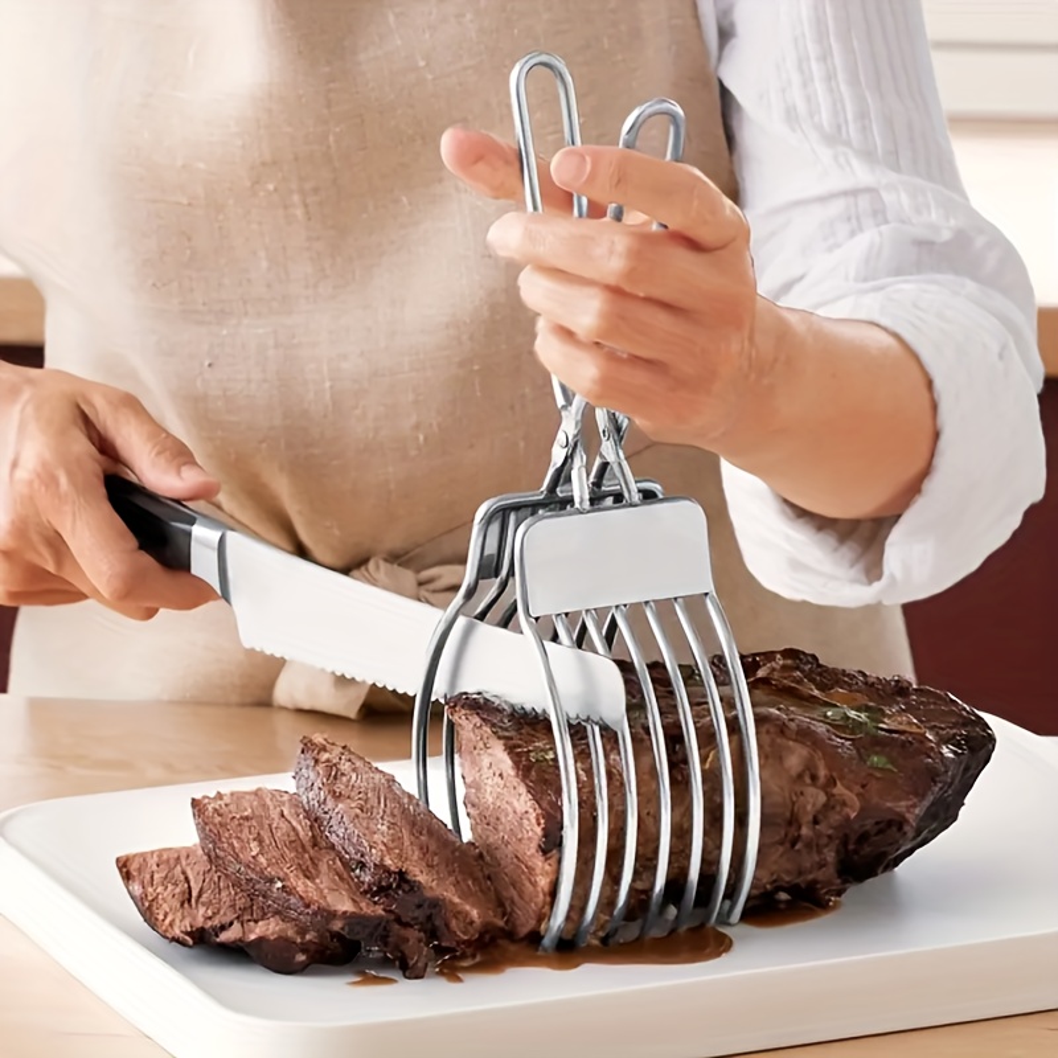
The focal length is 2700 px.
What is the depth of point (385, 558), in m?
1.204
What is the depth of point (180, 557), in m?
0.972
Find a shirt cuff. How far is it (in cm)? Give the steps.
Position in the image: (958, 472)
Endpoints: (815, 602), (1021, 314)
Size in the image = √((1021 − 815)² + (602 − 314)²) = 354 px
Physical size ≈ 13.8 cm
Distance = focal length × physical size ÷ size in the image = 2700 × 13.8 ÷ 354 = 105.3 cm
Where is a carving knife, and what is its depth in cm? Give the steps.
Position in the image: (357, 619)
Endpoints: (111, 504), (623, 714)
Size in the image = √((623 − 111)² + (714 − 504)²) = 553 px
Physical size ≈ 18.3 cm
Distance = focal length × physical size ÷ size in the image = 2700 × 18.3 ÷ 553 = 89.3 cm
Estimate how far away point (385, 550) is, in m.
1.203
